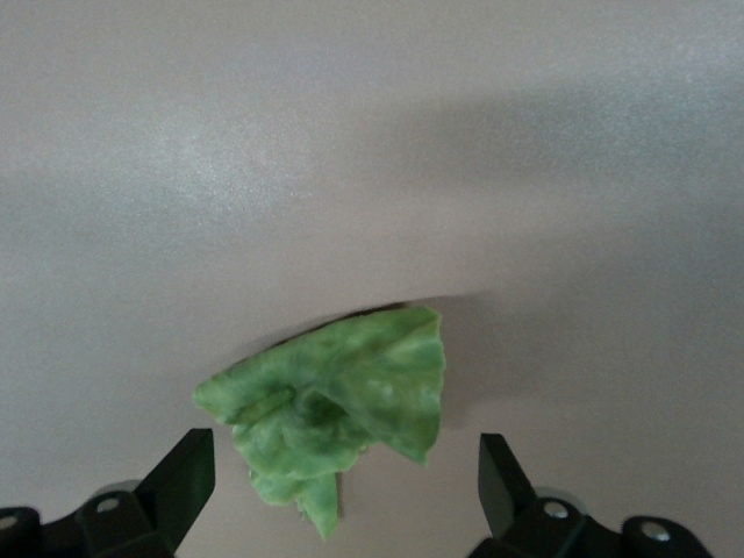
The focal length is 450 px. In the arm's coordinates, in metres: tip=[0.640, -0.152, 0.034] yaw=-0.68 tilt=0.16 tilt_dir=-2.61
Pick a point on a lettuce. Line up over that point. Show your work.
Lettuce: pixel (331, 409)
Spot straight below the gripper: (354, 419)
Offset right in the picture: about -0.008 m
Offset up in the picture: about 0.005 m
Picture right, in the arm's axes = (cos(yaw), sin(yaw)) = (cos(-0.68), sin(-0.68)) = (0.778, -0.629)
Picture up, in the arm's axes = (-sin(yaw), cos(yaw)) = (0.629, 0.778)
Move = offset right * picture right + offset up * picture up = -0.008 * (0.778, -0.629) + 0.005 * (0.629, 0.778) = (-0.003, 0.009) m
Goal = tip + move = (0.640, -0.152) + (-0.003, 0.009) = (0.637, -0.143) m
Distance to move = sqrt((-0.003)^2 + 0.009^2) = 0.009 m
Lined up before the move (within 0.02 m)? 0.009 < 0.02, so yes
